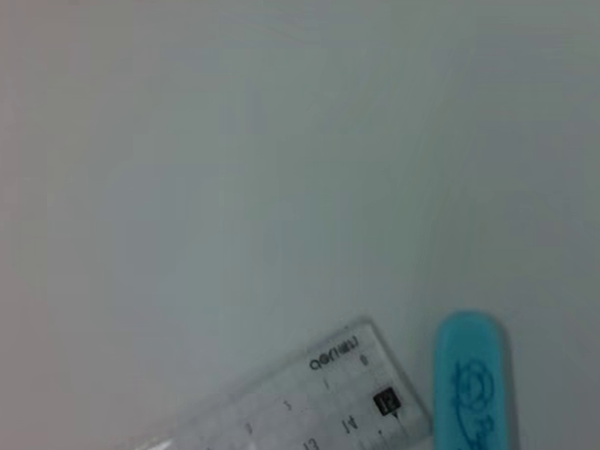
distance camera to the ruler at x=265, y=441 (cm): 19.4
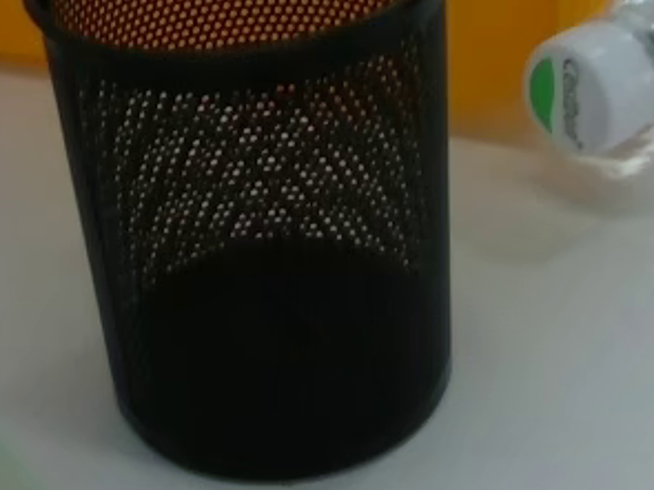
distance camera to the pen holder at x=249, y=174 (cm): 24.9
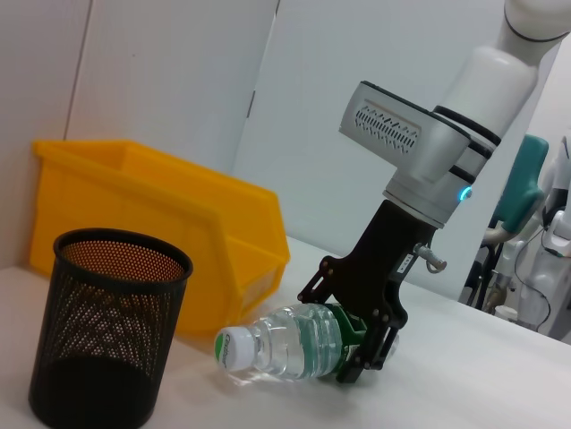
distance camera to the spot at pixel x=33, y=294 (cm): 47.0
